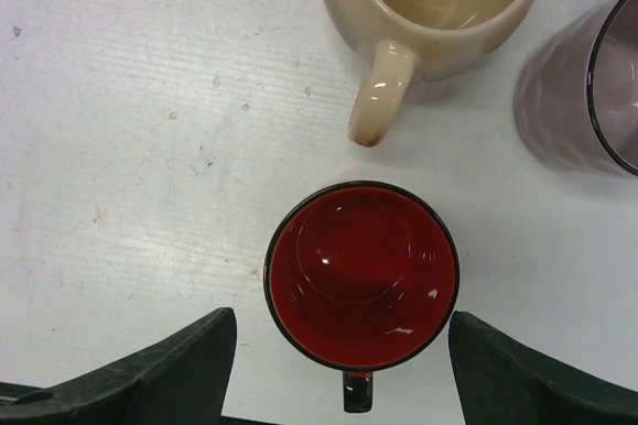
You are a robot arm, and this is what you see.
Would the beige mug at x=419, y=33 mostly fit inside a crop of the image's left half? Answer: No
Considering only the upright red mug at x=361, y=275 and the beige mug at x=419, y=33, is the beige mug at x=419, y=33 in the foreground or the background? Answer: The foreground
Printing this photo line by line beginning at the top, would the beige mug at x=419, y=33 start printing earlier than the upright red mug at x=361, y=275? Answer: Yes
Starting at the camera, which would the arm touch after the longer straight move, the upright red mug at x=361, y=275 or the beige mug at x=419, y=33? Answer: The upright red mug
